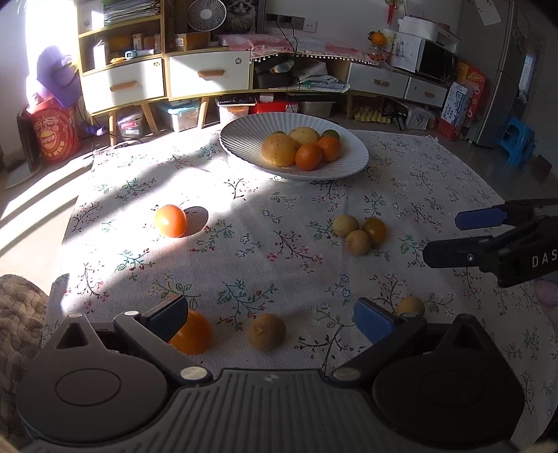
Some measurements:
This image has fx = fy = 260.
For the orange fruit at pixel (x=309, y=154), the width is 31 millimetres.
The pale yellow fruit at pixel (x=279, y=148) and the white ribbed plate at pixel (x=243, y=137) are 72 millimetres apart.
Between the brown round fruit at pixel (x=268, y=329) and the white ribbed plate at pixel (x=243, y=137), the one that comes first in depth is the brown round fruit.
